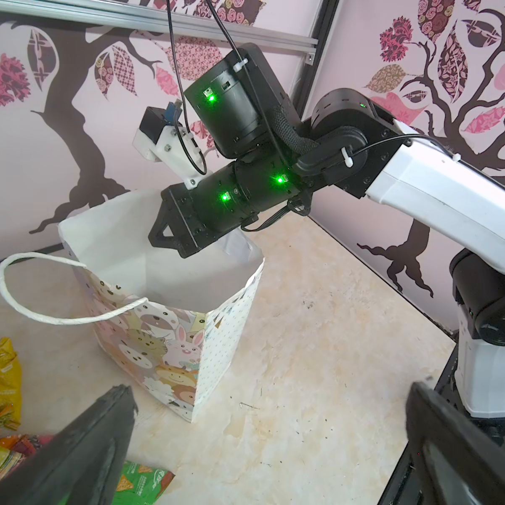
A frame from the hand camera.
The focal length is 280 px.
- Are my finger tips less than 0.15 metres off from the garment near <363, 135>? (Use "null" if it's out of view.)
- null
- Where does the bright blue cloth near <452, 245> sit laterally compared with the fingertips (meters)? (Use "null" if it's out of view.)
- null
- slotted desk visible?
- No.
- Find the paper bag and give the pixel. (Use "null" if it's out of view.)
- <181, 341>
